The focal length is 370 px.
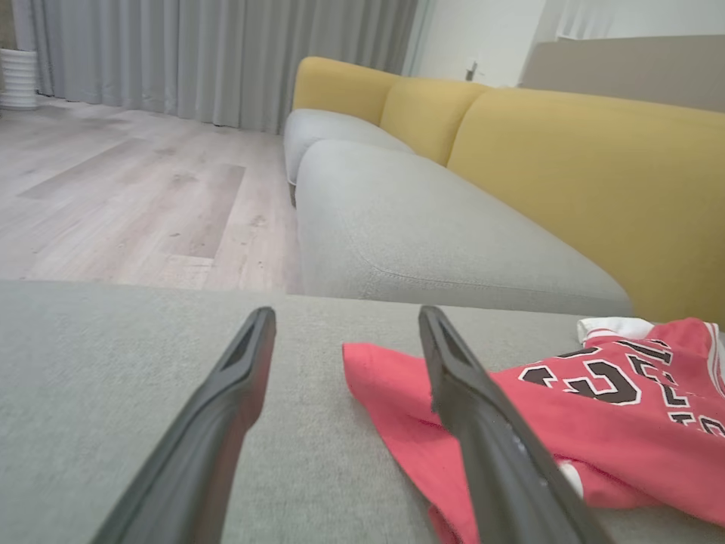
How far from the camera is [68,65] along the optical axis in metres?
2.778

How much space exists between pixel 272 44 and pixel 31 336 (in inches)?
135.35

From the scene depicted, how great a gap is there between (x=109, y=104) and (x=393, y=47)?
2.443 metres

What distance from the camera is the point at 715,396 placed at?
0.320m

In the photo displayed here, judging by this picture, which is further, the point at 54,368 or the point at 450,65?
the point at 450,65

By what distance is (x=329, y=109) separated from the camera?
8.378 ft

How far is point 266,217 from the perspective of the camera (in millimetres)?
1526

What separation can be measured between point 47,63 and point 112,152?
5.662 feet

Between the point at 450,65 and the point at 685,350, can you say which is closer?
the point at 685,350

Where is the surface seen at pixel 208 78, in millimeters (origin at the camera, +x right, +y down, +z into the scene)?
(-1283, -1611, 3055)

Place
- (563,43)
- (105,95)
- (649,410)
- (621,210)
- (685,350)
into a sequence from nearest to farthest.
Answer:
(649,410) → (685,350) → (621,210) → (563,43) → (105,95)

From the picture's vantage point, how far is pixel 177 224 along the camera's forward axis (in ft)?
4.200

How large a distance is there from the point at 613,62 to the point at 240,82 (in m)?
2.780

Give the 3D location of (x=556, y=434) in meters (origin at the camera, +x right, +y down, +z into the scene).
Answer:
(0.109, 0.091, 0.207)

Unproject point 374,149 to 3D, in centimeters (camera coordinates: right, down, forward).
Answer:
(4.3, -43.7, 134.6)

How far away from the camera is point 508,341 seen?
361 millimetres

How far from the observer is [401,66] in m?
3.339

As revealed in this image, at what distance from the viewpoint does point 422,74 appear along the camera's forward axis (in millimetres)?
2894

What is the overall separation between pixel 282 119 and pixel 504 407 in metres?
3.598

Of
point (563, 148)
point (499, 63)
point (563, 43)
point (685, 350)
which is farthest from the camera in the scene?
point (499, 63)

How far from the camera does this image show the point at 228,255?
1159 mm

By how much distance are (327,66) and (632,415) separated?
8.819ft
